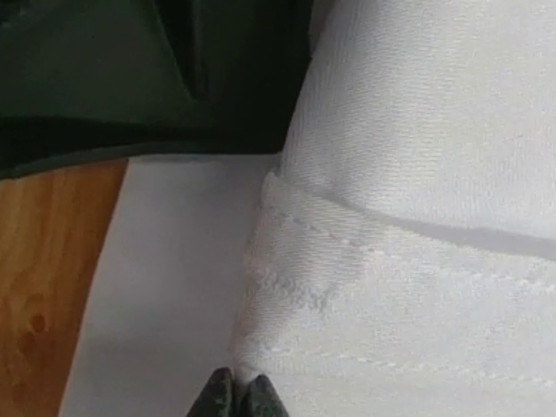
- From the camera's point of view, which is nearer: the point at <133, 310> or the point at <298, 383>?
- the point at <298, 383>
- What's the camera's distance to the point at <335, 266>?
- about 153 millimetres
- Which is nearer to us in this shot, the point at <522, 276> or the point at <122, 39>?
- the point at <122, 39>
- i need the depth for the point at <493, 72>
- about 155 millimetres
